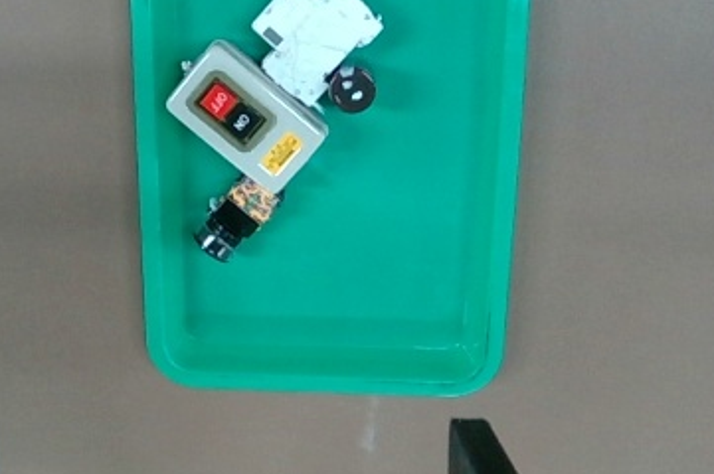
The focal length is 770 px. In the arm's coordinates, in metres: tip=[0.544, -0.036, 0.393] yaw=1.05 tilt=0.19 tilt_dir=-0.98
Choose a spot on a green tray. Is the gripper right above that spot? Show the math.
Green tray: at (331, 336)
Going straight down, the gripper lands at: (305, 99)
Gap right in the picture ≈ 0.017 m
Gap up in the picture ≈ -0.193 m
Picture right, in the arm's axes = (cos(yaw), sin(yaw)) = (cos(1.05), sin(1.05)) = (0.498, 0.867)
Picture up, in the arm's axes = (-sin(yaw), cos(yaw)) = (-0.867, 0.498)
Move = gap right × picture right + gap up × picture up = 0.017 × (0.498, 0.867) + (-0.193) × (-0.867, 0.498) = (0.176, -0.081) m
Goal = tip + move = (0.544, -0.036) + (0.176, -0.081) = (0.720, -0.117) m
Length of the move = √(0.176² + (-0.081)²) = 0.194 m
Lined up (within 0.02 m)? 0.194 ≥ 0.02, so no
